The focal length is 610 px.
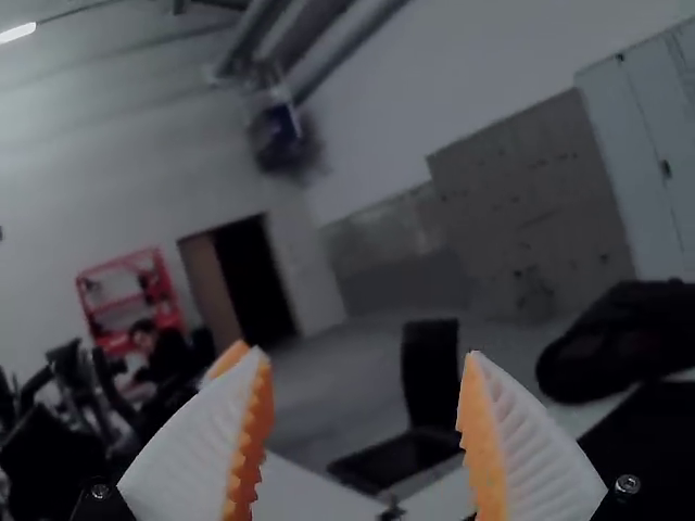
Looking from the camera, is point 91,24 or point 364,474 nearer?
point 364,474

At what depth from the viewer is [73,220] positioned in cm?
450.4

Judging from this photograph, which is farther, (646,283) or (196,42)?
(196,42)

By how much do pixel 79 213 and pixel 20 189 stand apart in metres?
0.610

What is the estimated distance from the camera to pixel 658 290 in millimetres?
1207

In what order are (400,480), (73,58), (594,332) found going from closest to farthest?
1. (594,332)
2. (400,480)
3. (73,58)

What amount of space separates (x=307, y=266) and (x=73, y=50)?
3.097 m

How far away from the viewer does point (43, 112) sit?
4.202 metres

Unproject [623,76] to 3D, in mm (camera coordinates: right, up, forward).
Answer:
(1059, 771, 2029)

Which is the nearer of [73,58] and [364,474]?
[364,474]

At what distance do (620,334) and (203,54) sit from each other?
4.732 meters

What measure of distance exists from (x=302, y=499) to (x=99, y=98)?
4324mm

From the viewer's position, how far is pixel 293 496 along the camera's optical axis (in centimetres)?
122.7

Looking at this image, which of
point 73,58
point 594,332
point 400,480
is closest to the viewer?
point 594,332

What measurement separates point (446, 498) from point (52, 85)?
4630 millimetres

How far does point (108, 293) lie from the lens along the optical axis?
487.3 cm

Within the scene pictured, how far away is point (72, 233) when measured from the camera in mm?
4515

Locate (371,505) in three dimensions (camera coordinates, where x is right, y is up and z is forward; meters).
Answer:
(0.031, -0.442, 1.062)

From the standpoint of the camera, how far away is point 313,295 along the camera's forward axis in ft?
19.163

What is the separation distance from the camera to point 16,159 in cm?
413.2

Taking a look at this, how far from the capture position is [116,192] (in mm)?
4689

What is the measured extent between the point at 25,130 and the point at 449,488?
4.548 m

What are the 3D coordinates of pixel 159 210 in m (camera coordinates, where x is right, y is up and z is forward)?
(-1.697, 0.534, 4.941)
